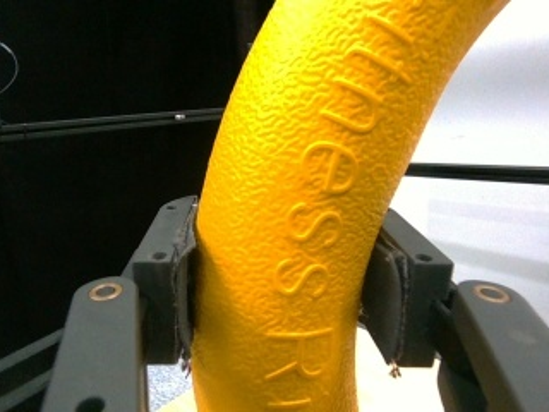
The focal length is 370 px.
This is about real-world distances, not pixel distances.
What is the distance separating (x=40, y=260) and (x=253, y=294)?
47.23 inches

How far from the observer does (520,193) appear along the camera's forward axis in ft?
4.93

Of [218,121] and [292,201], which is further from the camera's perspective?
[218,121]

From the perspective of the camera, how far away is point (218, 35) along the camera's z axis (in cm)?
133.2

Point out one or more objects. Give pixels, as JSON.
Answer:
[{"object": "yellow ring", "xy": [309, 213]}]

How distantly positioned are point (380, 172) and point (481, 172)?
115.6 centimetres

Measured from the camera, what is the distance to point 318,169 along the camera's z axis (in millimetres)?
69

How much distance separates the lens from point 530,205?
4.886ft

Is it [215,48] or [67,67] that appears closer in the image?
[67,67]

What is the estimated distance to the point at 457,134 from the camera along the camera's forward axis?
1.63 meters

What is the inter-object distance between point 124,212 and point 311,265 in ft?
4.01

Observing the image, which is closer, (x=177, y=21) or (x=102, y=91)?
(x=102, y=91)

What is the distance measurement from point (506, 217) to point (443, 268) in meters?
1.72

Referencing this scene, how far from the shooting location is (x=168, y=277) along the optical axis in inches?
2.80

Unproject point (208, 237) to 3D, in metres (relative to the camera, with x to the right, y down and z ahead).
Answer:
(-0.014, 0.007, 0.079)

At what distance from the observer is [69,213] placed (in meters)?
1.08

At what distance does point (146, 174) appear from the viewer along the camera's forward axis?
3.981 ft

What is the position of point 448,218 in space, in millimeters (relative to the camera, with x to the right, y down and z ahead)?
(764, 57, 1711)
